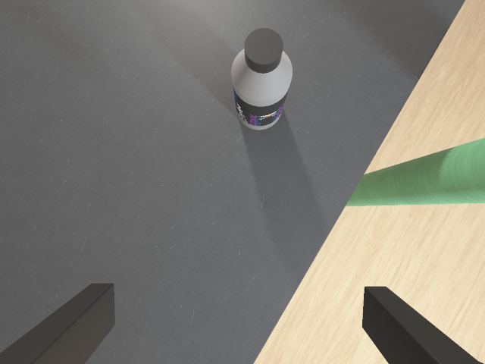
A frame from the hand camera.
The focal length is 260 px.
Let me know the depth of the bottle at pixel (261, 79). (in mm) 214 millimeters
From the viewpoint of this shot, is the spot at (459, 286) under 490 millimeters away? no
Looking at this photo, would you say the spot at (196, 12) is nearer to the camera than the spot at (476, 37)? yes
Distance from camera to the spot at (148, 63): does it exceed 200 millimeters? yes
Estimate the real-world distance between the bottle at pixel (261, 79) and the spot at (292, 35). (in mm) 159 millimeters
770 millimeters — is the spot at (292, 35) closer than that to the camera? yes
